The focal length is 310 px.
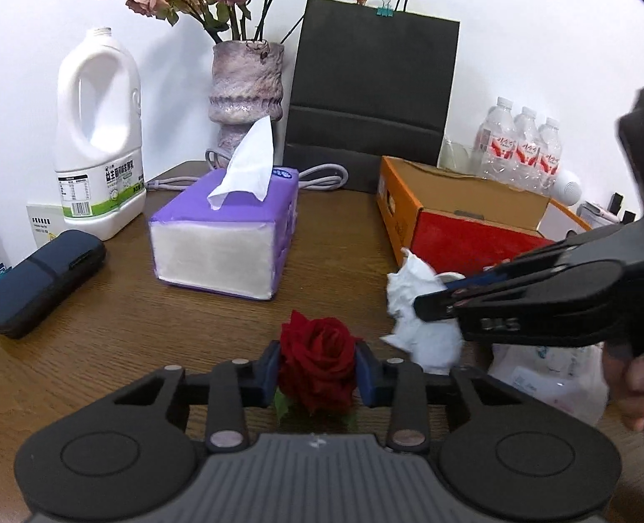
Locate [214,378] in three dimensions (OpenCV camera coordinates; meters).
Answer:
(-0.033, 0.036, 0.087)

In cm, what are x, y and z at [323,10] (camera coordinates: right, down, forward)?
(0.3, -39.7, 37.2)

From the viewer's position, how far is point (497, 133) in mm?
490

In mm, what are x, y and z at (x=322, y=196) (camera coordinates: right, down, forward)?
(1, -96, 451)

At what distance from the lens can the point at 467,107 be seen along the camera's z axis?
0.514m

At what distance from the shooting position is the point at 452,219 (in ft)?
0.813

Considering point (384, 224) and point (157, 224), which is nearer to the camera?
point (157, 224)

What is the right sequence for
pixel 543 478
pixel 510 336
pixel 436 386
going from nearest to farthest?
pixel 543 478 → pixel 436 386 → pixel 510 336

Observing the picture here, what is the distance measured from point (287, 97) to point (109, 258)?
402 mm

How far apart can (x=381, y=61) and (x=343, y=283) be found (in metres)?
0.367

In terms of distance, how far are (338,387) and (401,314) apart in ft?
0.332

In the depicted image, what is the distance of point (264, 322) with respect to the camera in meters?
0.216

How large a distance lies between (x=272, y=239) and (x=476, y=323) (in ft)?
0.449

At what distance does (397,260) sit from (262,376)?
223mm

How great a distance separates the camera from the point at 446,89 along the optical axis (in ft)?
1.350

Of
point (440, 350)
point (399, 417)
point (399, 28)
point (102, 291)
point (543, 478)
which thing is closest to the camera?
point (543, 478)

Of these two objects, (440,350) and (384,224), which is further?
(384,224)

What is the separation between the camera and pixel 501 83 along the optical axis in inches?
18.62

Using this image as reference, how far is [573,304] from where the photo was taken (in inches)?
3.32

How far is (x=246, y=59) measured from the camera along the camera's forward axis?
0.410m

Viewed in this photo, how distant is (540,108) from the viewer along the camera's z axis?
48.0 centimetres

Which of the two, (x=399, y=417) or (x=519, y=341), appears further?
(x=519, y=341)

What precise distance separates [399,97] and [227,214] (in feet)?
1.212
